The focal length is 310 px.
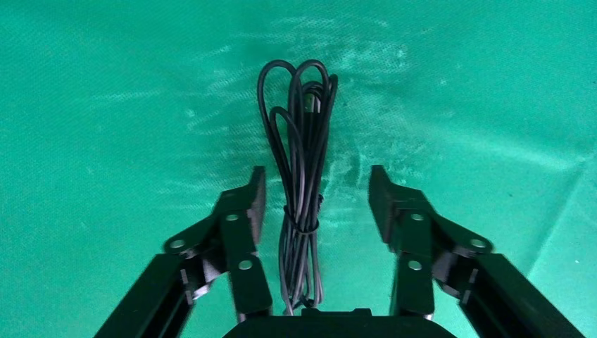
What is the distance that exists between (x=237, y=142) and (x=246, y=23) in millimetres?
61

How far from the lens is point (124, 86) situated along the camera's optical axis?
0.505 feet

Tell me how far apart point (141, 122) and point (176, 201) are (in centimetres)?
4.7

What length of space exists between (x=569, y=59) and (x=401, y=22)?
3.87 inches

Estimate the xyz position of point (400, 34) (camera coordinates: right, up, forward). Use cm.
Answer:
(5.1, 7.1, 15.6)

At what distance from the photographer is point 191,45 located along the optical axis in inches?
5.94

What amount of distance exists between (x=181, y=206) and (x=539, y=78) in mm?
215

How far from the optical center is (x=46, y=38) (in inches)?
5.63

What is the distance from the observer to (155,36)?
14.8cm

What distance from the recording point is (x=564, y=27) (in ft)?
0.524

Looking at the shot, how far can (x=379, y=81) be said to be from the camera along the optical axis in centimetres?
16.4

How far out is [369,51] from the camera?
0.158 metres

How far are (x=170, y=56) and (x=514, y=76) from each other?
0.601 ft

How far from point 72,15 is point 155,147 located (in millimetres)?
70

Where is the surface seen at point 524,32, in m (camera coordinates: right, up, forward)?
(0.117, 0.073, 0.159)

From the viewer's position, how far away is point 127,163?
167mm

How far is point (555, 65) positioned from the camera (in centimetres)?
16.7

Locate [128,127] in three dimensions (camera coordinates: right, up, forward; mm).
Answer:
(-90, 24, 160)
